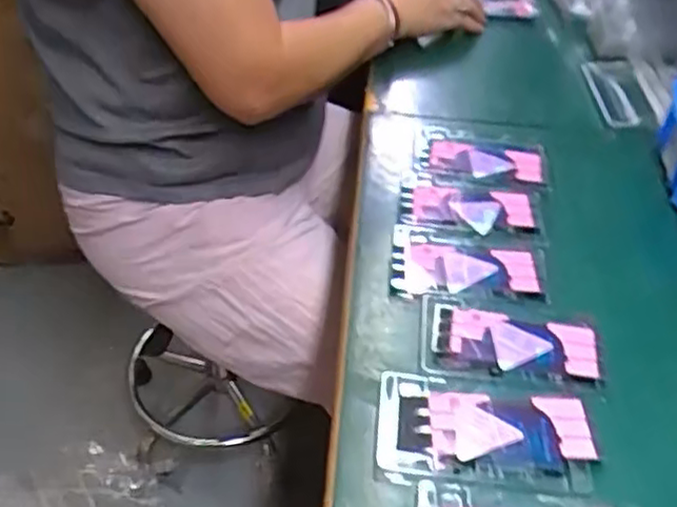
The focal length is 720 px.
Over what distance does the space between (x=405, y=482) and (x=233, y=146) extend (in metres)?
0.451

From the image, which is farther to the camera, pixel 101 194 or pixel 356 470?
pixel 101 194

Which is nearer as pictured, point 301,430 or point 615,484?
point 615,484

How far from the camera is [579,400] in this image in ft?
1.553

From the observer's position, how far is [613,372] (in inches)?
19.34

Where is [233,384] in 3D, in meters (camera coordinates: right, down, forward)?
(-0.178, 0.222, 1.211)

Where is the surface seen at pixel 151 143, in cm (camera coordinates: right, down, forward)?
(-19.9, -11.7, 75.9)

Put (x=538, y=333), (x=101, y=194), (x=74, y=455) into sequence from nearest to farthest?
(x=538, y=333) < (x=101, y=194) < (x=74, y=455)

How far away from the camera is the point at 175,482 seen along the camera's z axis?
47.10 inches

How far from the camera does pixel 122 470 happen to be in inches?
44.92

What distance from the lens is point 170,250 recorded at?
800mm

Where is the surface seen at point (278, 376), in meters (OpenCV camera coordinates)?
(-0.069, 0.141, 0.825)

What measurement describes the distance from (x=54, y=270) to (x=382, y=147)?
3.470ft

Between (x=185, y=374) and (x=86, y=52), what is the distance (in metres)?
0.719

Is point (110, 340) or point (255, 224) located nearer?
point (255, 224)

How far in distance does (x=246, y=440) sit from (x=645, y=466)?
2.629 feet

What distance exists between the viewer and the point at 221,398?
122.7cm

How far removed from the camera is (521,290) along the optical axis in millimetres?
541

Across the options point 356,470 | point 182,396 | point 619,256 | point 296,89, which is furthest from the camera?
point 182,396

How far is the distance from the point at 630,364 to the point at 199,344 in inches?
19.31

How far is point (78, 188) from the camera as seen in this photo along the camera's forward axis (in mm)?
803

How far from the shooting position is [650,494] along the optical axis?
43.2 cm

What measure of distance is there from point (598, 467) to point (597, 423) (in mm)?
31
